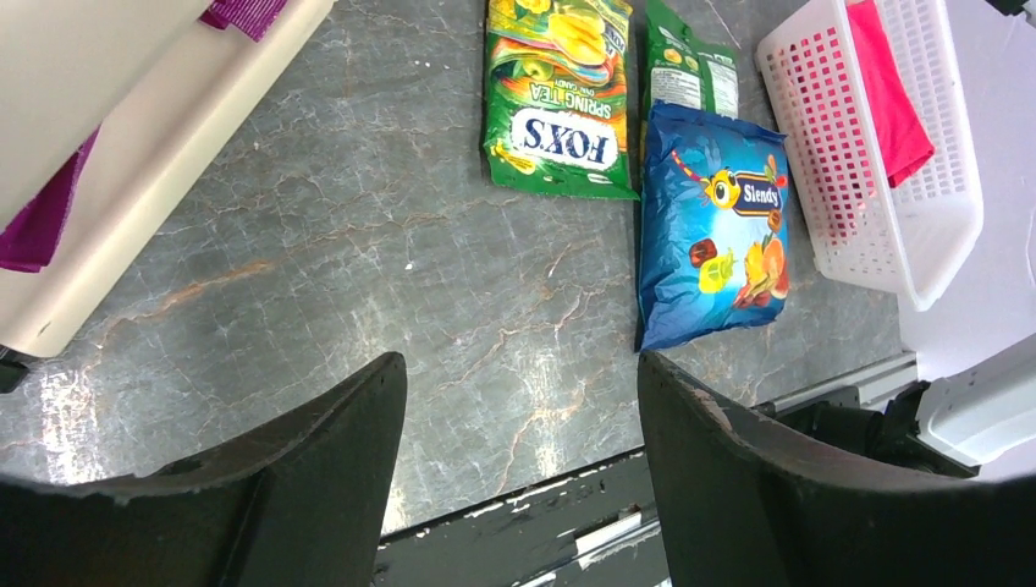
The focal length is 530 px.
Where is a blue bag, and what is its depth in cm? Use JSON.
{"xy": [714, 231], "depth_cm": 43.0}
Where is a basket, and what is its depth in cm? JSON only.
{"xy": [893, 237], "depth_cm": 49.8}
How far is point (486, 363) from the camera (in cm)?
35.9
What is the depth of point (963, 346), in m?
0.723
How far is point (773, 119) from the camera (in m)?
0.572
